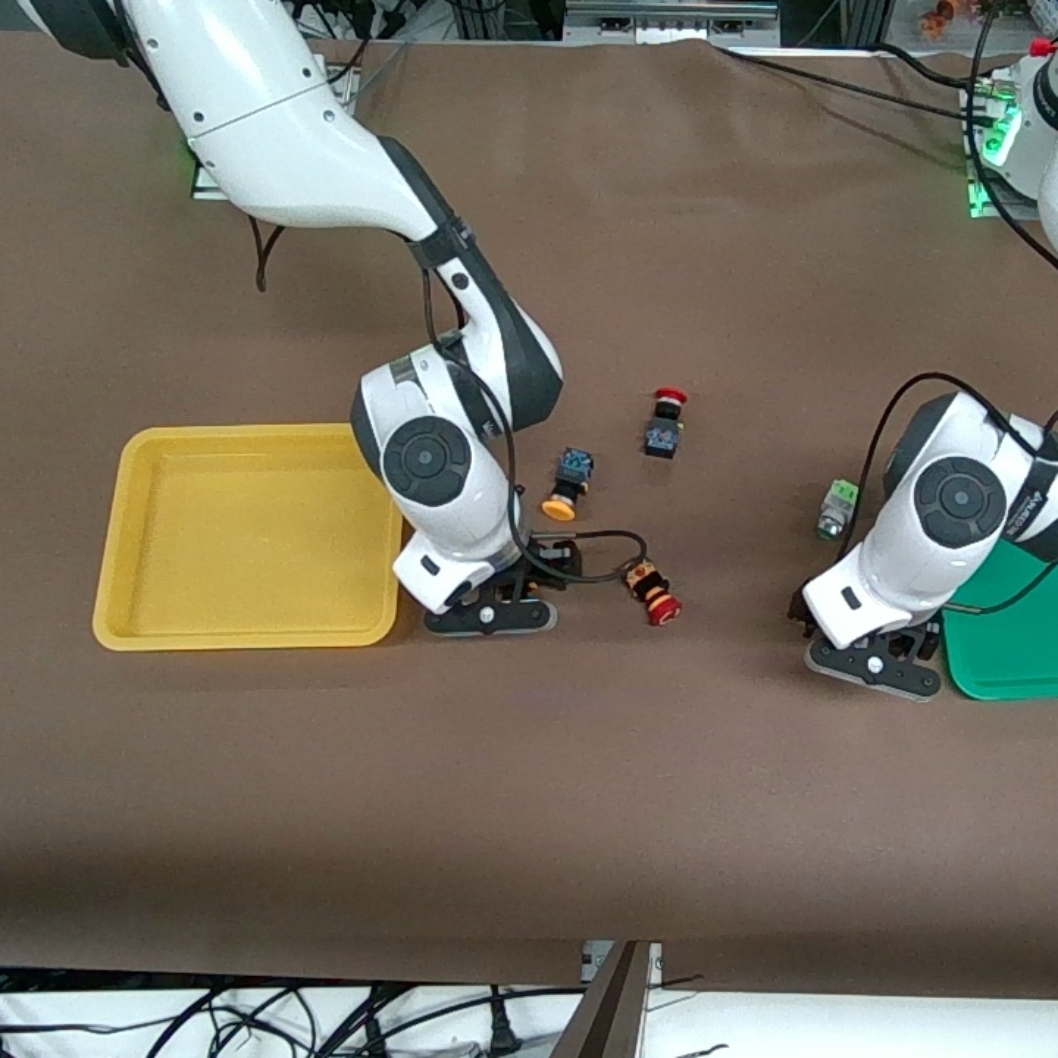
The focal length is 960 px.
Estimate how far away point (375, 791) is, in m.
1.013
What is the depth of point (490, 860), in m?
0.993
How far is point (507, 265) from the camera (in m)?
1.221
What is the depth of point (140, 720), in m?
1.040
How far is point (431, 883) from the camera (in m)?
0.982
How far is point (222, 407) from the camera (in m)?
1.157
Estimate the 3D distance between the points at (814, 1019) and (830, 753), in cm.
26.0
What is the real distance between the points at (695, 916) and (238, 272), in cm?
94.9
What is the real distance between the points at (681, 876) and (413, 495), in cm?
50.4
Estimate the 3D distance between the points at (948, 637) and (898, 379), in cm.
32.5
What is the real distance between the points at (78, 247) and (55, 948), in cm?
84.1
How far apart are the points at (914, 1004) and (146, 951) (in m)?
0.772
